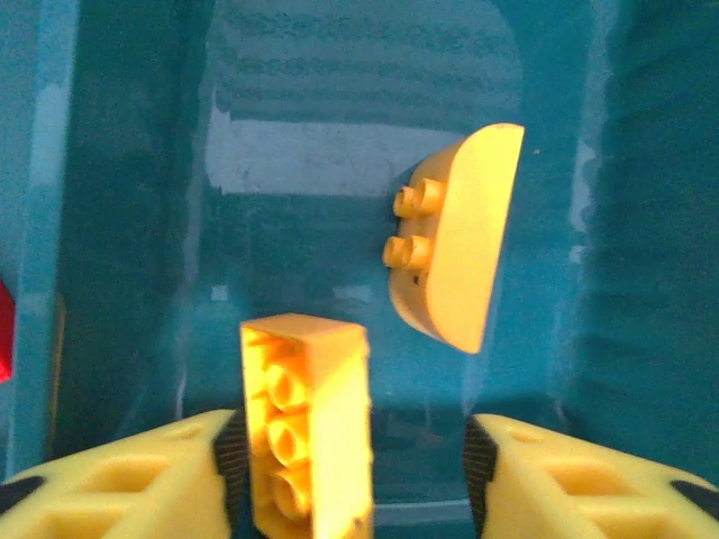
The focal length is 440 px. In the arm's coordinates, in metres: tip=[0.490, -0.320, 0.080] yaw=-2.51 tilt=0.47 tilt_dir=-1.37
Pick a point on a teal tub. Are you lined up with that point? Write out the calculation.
Teal tub: pixel (338, 112)
Spot straight below the gripper: (320, 370)
Offset right in the image: about 0.005 m
Offset up in the image: about 0.086 m
Image right, in the arm's axes = (cos(yaw), sin(yaw)) = (cos(-2.51), sin(-2.51)) = (-0.807, -0.590)
Image up, in the arm's axes = (-sin(yaw), cos(yaw)) = (0.590, -0.807)
Move = offset right * image right + offset up * image up = 0.005 * (-0.807, -0.590) + 0.086 * (0.590, -0.807) = (0.047, -0.072) m
Target = tip + move = (0.490, -0.320) + (0.047, -0.072) = (0.537, -0.392) m
Length of the move = sqrt(0.047^2 + (-0.072)^2) = 0.086 m
Lined up (within 0.02 m)? 0.086 >= 0.02, so no
